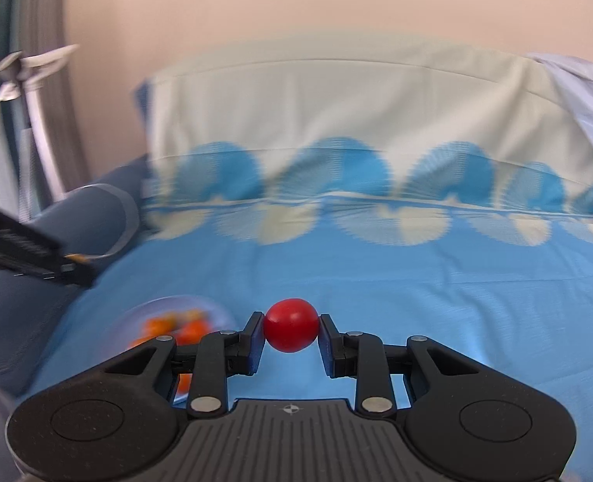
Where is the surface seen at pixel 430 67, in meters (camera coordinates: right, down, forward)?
(0.312, -0.407, 0.541)

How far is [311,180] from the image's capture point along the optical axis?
65.5cm

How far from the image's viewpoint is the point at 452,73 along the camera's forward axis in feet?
1.752

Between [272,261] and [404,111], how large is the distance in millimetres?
443

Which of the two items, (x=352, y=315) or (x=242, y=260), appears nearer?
(x=352, y=315)

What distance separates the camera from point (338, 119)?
610 mm

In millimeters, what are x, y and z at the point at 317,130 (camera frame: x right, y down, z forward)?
(48, -248, 623)

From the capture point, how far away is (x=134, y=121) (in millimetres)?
839

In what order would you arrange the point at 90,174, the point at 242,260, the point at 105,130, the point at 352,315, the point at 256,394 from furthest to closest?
the point at 90,174 → the point at 105,130 → the point at 242,260 → the point at 352,315 → the point at 256,394

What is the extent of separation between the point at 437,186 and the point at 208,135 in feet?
1.794

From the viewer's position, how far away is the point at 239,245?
0.554 metres

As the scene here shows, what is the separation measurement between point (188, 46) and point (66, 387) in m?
0.924

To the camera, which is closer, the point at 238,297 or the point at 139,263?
the point at 238,297

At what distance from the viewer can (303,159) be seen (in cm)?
64.2

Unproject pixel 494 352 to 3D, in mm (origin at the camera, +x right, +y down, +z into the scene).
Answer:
(251, 137, 285)

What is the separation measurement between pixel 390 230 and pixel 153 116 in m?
0.653

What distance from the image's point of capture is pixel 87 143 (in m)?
0.892

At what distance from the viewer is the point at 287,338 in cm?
12.5

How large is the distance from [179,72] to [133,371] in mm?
763

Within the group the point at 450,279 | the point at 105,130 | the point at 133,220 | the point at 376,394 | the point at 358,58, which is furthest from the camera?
the point at 105,130

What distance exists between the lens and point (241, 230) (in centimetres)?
60.2

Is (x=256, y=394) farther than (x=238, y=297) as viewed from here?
No

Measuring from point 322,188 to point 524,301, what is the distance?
1.564 feet
